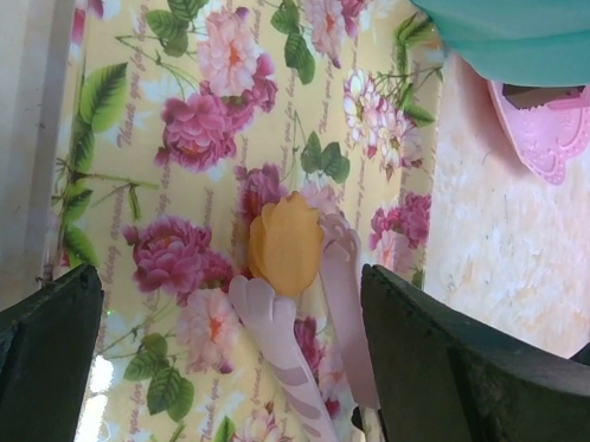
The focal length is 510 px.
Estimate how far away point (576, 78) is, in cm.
21.7
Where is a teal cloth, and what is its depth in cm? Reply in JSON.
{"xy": [565, 6], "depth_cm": 19.1}
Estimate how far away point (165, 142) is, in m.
0.182
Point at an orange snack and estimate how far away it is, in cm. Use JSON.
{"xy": [286, 231], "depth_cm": 20.0}
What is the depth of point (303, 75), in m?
0.229
